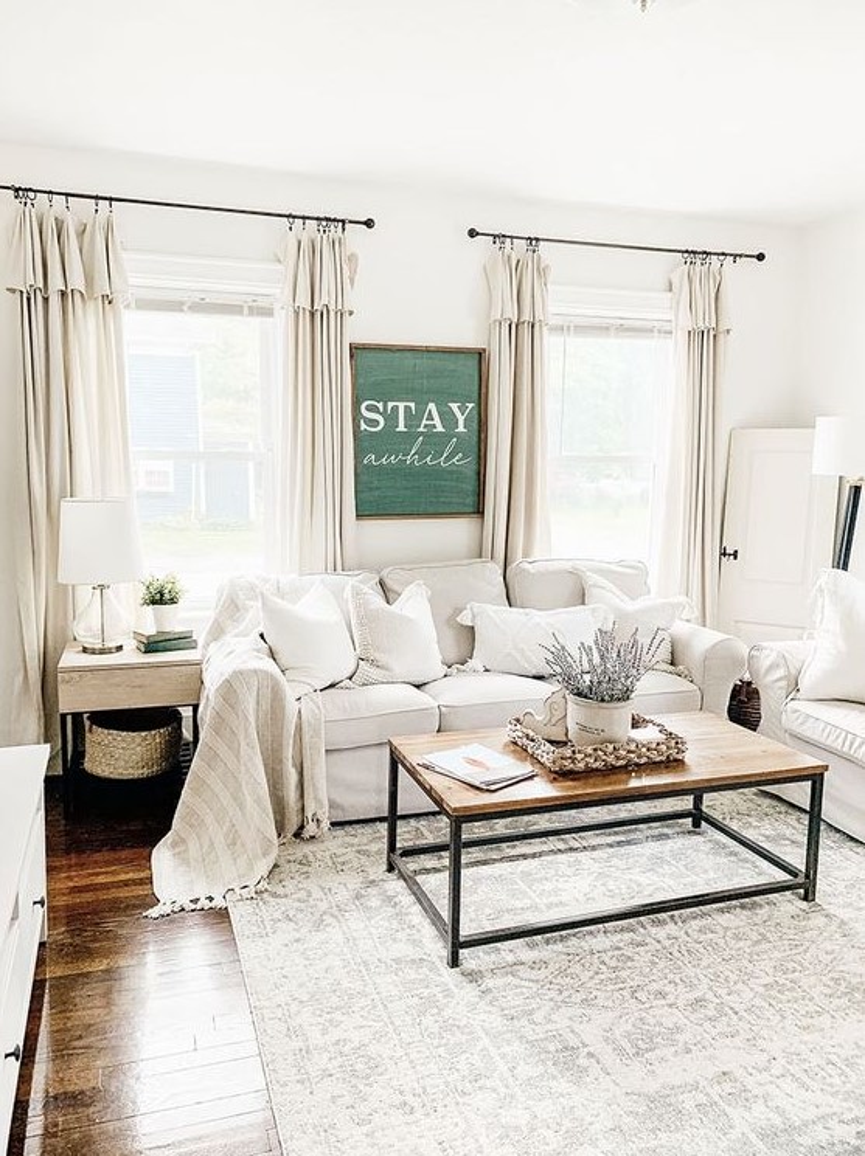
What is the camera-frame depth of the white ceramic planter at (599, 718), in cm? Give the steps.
Edges: (566, 721), (631, 721)
Physical span across the line of sight ≈ 20.7 cm
Span in the image = 631 − 566 = 65 px
Focal length ≈ 950 px
Depth = focal length × physical span / span in the image = 950 × 20.7 / 65 = 302.5 cm
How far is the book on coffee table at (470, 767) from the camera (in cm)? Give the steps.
Edges: (418, 760), (535, 774)
Physical span across the line of sight ≈ 36.5 cm
Span in the image = √((535 − 418)² + (774 − 760)²) = 118 px
Depth = focal length × physical span / span in the image = 950 × 36.5 / 118 = 293.9 cm
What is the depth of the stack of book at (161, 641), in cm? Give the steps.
Edges: (135, 643), (196, 641)
Physical span across the line of sight ≈ 25.9 cm
Span in the image = √((196 − 135)² + (643 − 641)²) = 61 px
Depth = focal length × physical span / span in the image = 950 × 25.9 / 61 = 403.4 cm
